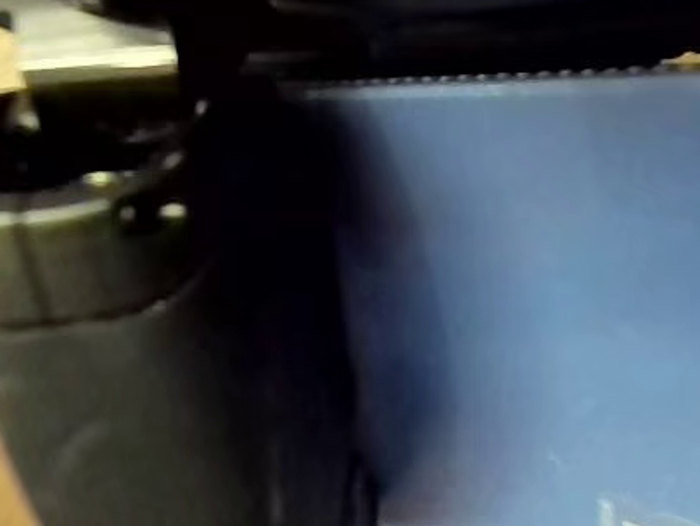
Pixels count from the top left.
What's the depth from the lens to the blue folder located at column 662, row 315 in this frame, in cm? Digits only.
6.5
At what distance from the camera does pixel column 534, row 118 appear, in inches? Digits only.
2.3
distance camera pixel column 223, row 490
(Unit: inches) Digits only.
2.6
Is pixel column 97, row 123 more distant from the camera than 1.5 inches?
Yes.
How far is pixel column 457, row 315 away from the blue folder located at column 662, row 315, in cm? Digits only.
2.8
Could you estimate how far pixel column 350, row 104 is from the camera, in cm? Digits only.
6.6
